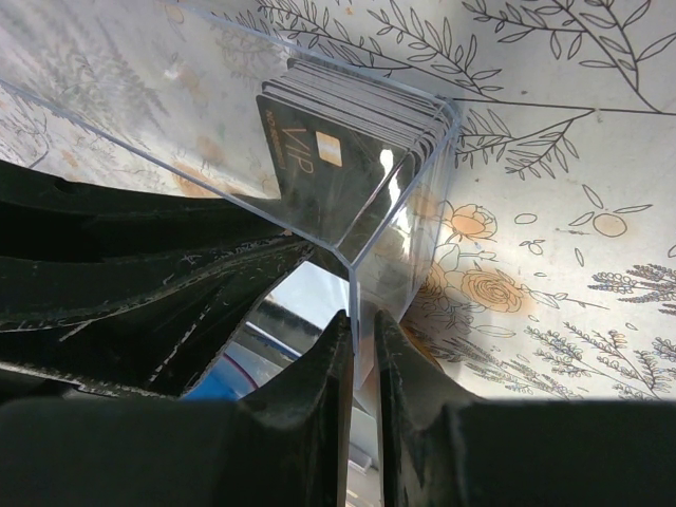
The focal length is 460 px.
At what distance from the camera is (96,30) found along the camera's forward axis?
8.34 inches

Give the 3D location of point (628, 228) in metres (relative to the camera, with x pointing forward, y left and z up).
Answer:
(0.127, -0.084, 0.007)

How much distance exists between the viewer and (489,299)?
0.193 metres

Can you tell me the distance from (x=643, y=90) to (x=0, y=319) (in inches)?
5.98

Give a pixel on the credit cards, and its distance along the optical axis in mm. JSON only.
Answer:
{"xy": [337, 174], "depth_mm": 145}

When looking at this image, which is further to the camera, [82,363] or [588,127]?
[82,363]

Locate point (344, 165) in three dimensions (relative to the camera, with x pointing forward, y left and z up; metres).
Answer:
(0.140, -0.002, 0.027)

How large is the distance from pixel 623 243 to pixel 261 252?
118 mm

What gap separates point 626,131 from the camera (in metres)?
0.107

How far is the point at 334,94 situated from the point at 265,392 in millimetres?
91

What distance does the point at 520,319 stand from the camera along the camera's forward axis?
0.191m

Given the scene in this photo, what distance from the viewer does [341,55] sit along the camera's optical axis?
0.467 feet

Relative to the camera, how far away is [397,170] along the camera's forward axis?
12.8 centimetres

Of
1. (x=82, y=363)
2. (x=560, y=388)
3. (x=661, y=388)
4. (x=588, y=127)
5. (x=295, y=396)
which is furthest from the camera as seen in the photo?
(x=560, y=388)

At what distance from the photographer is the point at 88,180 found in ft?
1.332

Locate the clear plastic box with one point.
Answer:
(136, 116)

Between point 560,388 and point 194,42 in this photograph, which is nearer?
point 194,42

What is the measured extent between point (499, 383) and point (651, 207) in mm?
154

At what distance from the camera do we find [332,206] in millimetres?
155
